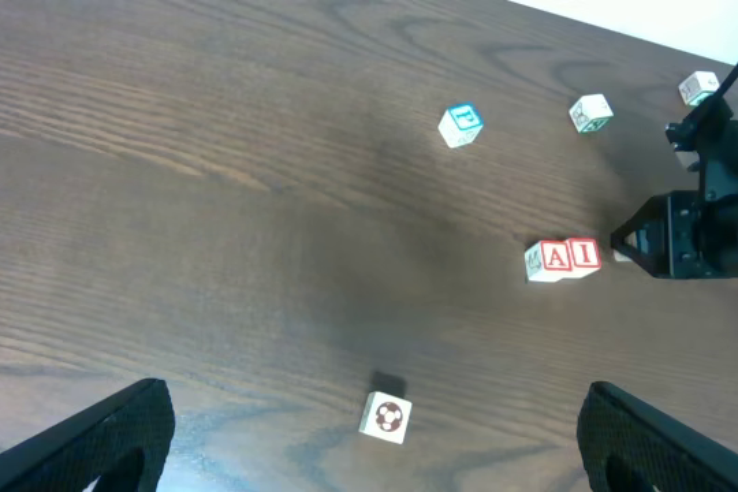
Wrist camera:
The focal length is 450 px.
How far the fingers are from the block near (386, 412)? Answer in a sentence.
The gap from the gripper tips to the block near (386, 412) is around 25.4 cm.
